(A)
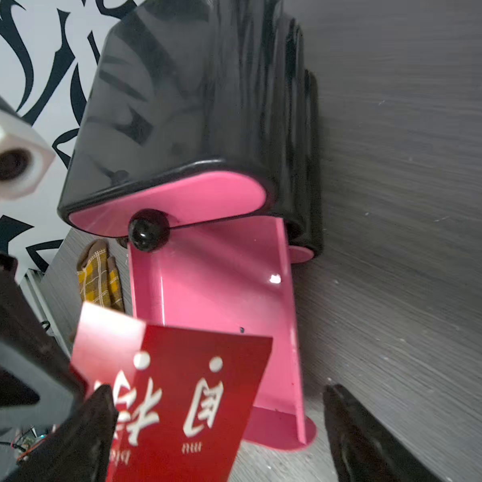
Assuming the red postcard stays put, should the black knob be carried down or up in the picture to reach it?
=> Down.
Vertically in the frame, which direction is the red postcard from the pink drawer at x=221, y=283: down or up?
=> Down.
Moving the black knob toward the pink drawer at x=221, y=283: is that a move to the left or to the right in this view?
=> Right.
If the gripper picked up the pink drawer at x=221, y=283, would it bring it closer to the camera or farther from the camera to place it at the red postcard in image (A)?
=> Closer.
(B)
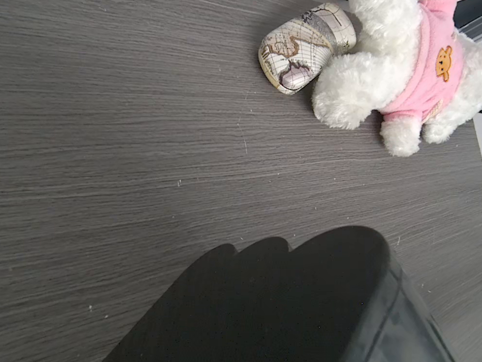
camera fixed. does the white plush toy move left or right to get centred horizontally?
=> Left.
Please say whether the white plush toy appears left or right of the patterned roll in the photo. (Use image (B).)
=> Right.
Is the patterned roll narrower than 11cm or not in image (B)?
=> Yes.
